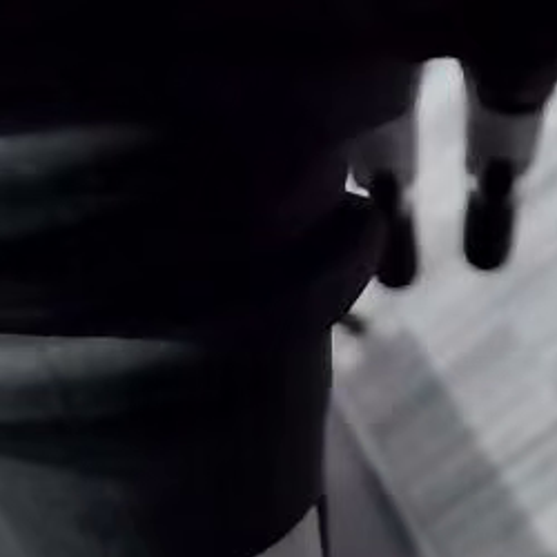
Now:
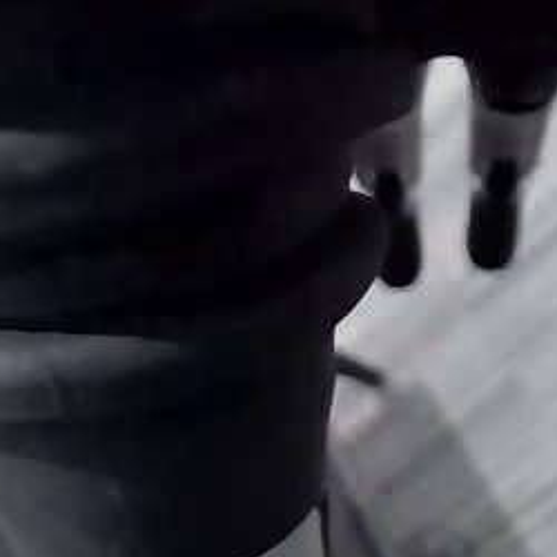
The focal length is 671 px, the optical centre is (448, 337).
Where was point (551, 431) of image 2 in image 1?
[544, 378]
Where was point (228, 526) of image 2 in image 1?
on the gripper
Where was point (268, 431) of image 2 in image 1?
on the gripper
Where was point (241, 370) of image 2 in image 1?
on the gripper
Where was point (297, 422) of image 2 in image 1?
on the gripper
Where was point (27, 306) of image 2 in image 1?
on the gripper
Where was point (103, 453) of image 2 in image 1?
on the gripper
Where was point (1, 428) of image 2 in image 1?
on the gripper
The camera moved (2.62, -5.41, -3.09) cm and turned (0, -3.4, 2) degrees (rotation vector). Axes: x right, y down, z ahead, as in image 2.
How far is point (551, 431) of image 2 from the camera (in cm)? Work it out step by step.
In image 1: (544, 378)
Lens distortion: small
Without the rotation = (544, 378) rotated by (0, 3.4, -2) degrees = (586, 374)
Shift in y = 374 - 431 = -57 px
Pixels from centre = 374 - 337 = 37 px
Depth = (focal length · move down - pixels from centre · move ahead) / shift = (671 · (-5.41) - 37 · (-3.09)) / (-57) = (-3630.11 - (-114.33)) / (-57) = -3515.78 / (-57) = 61.7 cm
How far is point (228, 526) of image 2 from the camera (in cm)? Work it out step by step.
In image 1: it moves with the camera, so can't triangulate
Depth ≈ 6.8 cm
